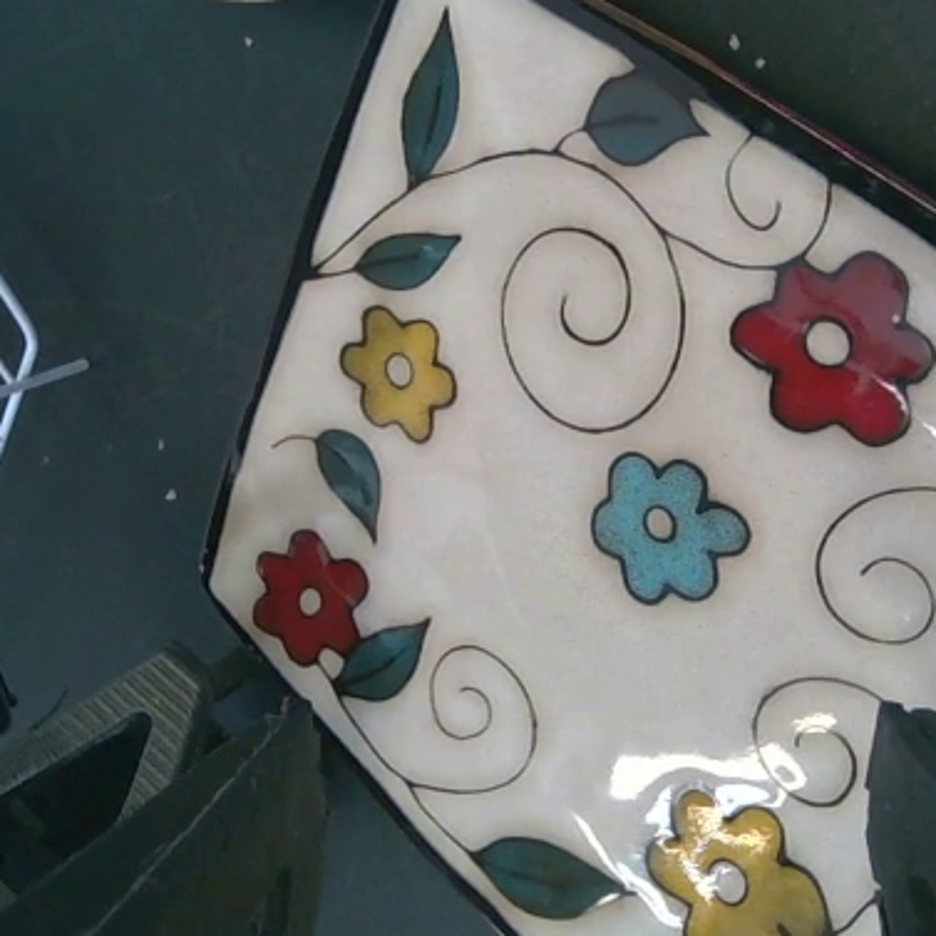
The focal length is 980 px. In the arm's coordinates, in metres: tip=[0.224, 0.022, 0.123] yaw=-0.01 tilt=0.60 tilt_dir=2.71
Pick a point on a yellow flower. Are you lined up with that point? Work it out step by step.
Yellow flower: pixel (758, 904)
Where the gripper would land if it went straight down: (889, 494)
Error right in the picture ≈ -0.023 m
Error up in the picture ≈ -0.100 m
Picture right, in the arm's axes = (cos(yaw), sin(yaw)) = (cos(-0.01), sin(-0.01)) = (1.000, -0.010)
Picture up, in the arm's axes = (-sin(yaw), cos(yaw)) = (0.010, 1.000)
Move = error right × picture right + error up × picture up = -0.023 × (1.000, -0.010) + (-0.100) × (0.010, 1.000) = (-0.024, -0.100) m
New position = tip + move = (0.224, 0.022) + (-0.024, -0.100) = (0.200, -0.078) m
Distance to move = √((-0.024)² + (-0.100)²) = 0.103 m
Lined up (within 0.02 m)? 0.103 ≥ 0.02, so no
